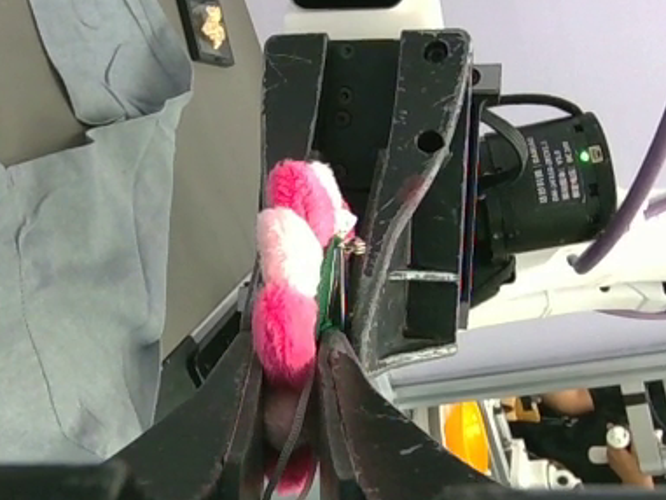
The camera's distance to the spot at (104, 88) comes out to 48.0cm.
The camera's distance to the spot at (652, 125) comes out to 73.3cm.
The distance between the lens and the spot at (523, 116) is 66.7cm.
From where the picture was taken, the spot at (327, 186) is about 13.5cm away.
Seen from the camera, the spot at (535, 327) lies at a depth of 84.2cm.
Seen from the camera, the spot at (212, 97) lies at a depth of 64.7cm.
